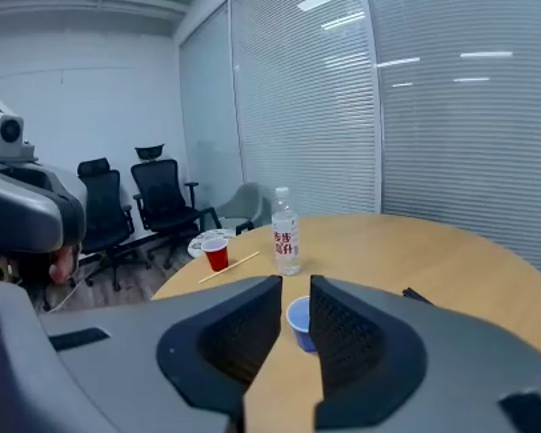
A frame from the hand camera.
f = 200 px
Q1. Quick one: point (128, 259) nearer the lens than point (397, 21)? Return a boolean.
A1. false

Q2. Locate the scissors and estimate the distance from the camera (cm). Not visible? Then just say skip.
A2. skip

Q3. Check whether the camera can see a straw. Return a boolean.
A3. true

